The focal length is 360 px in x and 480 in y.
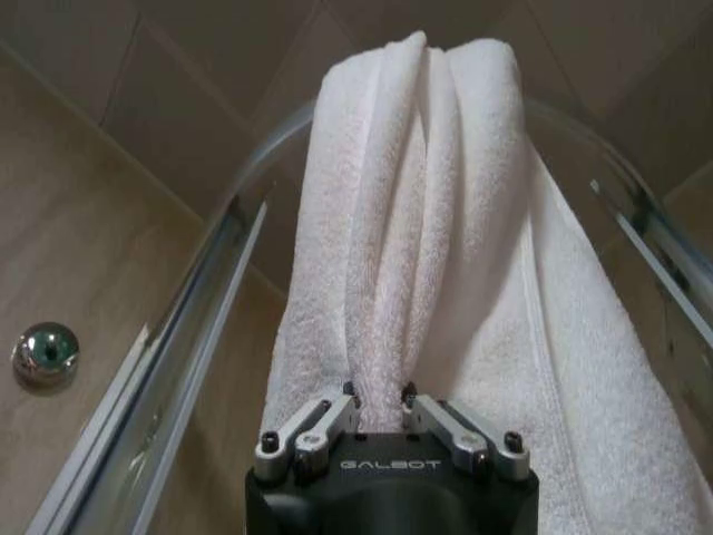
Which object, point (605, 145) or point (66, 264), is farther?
point (66, 264)

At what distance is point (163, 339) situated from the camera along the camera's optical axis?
0.405 meters

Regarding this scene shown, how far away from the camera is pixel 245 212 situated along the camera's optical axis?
597mm

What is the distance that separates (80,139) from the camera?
36.30 inches

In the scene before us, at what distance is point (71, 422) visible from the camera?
2.146 feet

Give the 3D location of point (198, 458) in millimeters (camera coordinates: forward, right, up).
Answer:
(781, -346, -302)

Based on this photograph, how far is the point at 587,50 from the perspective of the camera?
0.806 m

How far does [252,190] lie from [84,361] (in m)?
0.445

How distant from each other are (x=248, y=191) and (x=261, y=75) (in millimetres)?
374

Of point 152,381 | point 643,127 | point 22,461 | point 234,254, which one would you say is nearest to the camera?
point 152,381

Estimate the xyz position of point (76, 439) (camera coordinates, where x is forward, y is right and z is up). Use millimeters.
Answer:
(648, -507, -226)

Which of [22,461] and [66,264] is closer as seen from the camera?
[22,461]

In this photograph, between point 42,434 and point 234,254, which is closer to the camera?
point 234,254

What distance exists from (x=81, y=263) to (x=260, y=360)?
1.455ft

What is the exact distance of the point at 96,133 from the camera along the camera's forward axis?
96.4cm

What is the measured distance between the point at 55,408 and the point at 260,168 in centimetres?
49.6

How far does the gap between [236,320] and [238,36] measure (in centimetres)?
53.7

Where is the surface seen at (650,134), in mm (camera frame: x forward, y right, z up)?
(878, 707, 250)

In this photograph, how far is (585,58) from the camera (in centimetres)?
81.3

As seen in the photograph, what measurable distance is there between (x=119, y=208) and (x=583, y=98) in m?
1.150

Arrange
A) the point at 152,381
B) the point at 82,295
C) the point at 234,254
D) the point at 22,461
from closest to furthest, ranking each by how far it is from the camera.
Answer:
the point at 152,381
the point at 234,254
the point at 22,461
the point at 82,295

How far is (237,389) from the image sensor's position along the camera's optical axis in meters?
0.924

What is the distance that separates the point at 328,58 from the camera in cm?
84.9
